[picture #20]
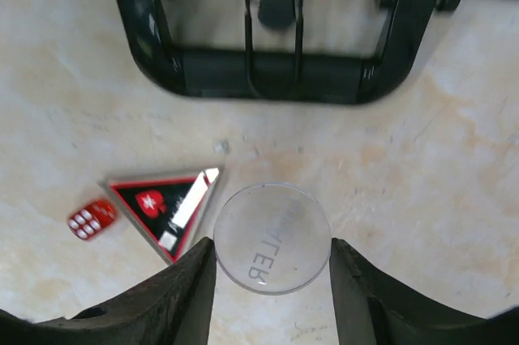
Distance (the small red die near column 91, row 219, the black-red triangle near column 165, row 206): 0.039 metres.
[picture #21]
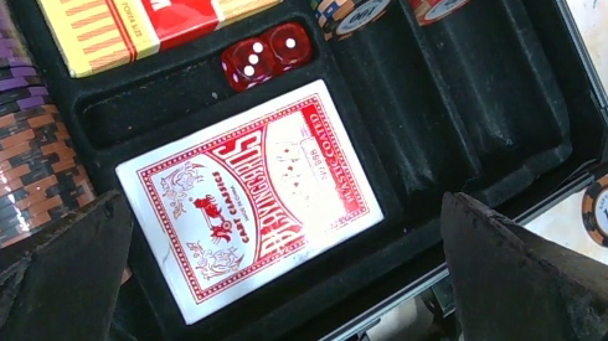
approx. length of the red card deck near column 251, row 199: 0.090 metres.
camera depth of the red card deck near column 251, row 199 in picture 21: 0.210 metres.
